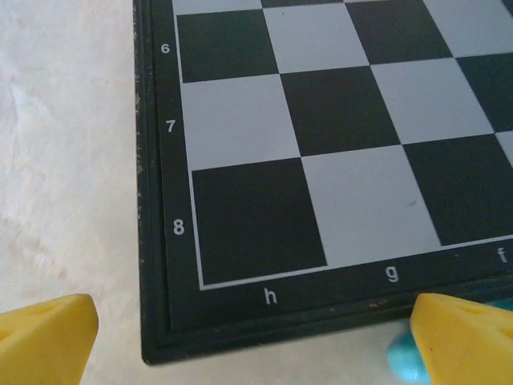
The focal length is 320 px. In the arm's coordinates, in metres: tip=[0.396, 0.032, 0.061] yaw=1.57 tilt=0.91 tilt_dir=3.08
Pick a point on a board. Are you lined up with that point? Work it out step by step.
Board: pixel (325, 142)
Going straight down, the gripper lands at: (254, 312)
Error right in the image: about 0.027 m
Error up in the image: about 0.059 m
Image right, in the arm's axes = (cos(yaw), sin(yaw)) = (cos(1.57), sin(1.57)) = (0.001, 1.000)
Image up, in the arm's axes = (-sin(yaw), cos(yaw)) = (-1.000, 0.001)
Move = error right * image right + error up * image up = 0.027 * (0.001, 1.000) + 0.059 * (-1.000, 0.001) = (-0.059, 0.027) m
Target = tip + move = (0.396, 0.032) + (-0.059, 0.027) = (0.337, 0.059) m
Length of the move = sqrt((-0.059)^2 + 0.027^2) = 0.065 m
Lined up (within 0.02 m)? 0.065 >= 0.02, so no
